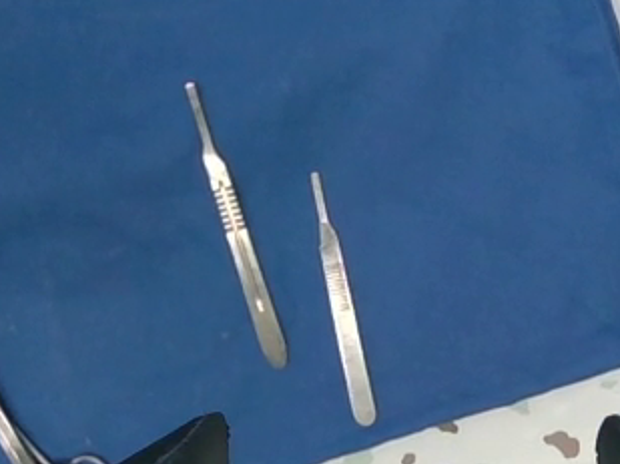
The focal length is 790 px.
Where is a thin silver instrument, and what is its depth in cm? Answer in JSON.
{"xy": [217, 171], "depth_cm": 35.0}
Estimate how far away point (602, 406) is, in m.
0.394
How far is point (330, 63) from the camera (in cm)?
33.4
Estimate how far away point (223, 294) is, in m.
0.373
